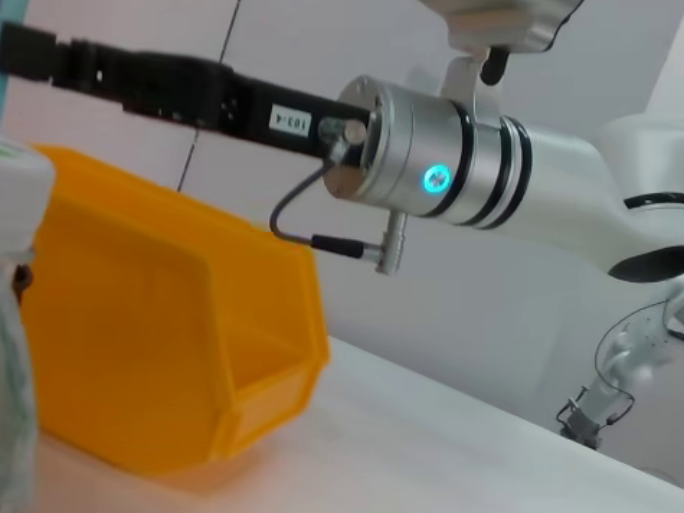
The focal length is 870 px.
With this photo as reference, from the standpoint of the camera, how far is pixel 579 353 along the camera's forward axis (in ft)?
7.744

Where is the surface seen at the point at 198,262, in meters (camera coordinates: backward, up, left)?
(-0.407, -0.003, 0.066)

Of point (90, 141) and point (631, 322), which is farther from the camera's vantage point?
point (631, 322)

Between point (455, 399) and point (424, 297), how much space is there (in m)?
0.116

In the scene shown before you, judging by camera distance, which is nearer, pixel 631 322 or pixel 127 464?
pixel 127 464

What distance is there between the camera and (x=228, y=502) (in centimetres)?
45.2

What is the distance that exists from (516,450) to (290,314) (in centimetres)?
25.7

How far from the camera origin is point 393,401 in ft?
2.299

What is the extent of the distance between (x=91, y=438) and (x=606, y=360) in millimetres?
1666

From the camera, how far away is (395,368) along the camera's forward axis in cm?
79.7

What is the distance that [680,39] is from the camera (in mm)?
2226

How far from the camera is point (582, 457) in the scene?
0.727m

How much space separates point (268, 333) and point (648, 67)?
1.473 feet

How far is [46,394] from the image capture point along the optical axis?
451mm

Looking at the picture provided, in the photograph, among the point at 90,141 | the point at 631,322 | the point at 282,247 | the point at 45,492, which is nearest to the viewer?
the point at 45,492

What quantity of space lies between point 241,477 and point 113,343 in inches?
4.30

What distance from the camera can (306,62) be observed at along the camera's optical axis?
0.847 m

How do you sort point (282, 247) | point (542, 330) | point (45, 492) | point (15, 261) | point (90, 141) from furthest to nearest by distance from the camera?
1. point (542, 330)
2. point (90, 141)
3. point (282, 247)
4. point (45, 492)
5. point (15, 261)

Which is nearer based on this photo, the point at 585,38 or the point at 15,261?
the point at 15,261

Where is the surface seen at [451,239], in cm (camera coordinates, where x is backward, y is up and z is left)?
(-82.6, 1.6, -10.4)

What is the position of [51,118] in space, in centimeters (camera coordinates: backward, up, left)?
(-65.8, 10.1, 21.3)

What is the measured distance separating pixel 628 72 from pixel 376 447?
415mm

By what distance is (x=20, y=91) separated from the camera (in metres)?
0.615
